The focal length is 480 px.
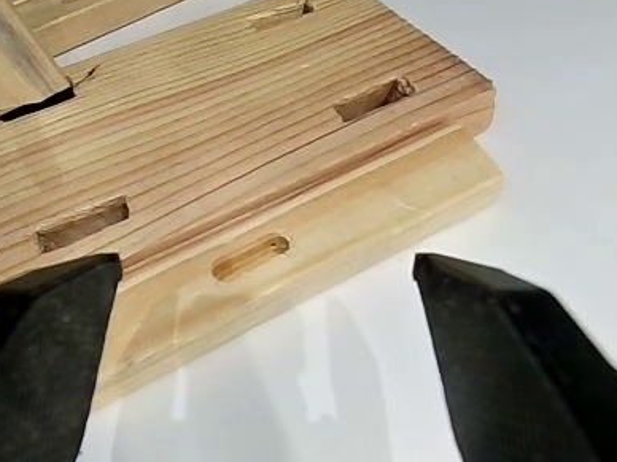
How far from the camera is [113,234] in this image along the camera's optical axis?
0.18 m

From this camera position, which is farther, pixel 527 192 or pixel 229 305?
pixel 527 192

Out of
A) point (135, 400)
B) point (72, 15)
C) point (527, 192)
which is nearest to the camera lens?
point (135, 400)

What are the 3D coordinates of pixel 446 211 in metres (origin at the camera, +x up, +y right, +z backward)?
(0.007, 0.054, -0.193)

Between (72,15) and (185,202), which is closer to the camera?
(185,202)

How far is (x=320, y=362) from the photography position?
173mm

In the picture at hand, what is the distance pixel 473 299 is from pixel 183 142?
0.507 ft

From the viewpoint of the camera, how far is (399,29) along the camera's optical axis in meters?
0.24

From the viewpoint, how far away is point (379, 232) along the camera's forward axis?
18.3 cm

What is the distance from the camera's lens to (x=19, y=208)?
183 mm

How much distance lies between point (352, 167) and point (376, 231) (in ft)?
0.10

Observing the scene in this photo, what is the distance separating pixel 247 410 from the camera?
0.535 ft

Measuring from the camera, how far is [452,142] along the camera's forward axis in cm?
20.7

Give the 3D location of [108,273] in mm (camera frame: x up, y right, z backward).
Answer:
(-9, -40, -95)

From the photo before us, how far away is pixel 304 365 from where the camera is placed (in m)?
0.17

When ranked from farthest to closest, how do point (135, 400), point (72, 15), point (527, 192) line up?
1. point (72, 15)
2. point (527, 192)
3. point (135, 400)

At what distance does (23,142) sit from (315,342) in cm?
15.2

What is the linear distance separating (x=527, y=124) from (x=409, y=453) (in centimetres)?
16.7

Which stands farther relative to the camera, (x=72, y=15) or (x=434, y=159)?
(x=72, y=15)

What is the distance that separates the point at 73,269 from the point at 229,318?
8.4cm

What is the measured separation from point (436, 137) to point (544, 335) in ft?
0.50

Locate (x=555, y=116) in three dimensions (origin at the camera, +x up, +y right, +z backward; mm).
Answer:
(56, 120, -243)

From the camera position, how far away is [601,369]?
0.203 feet
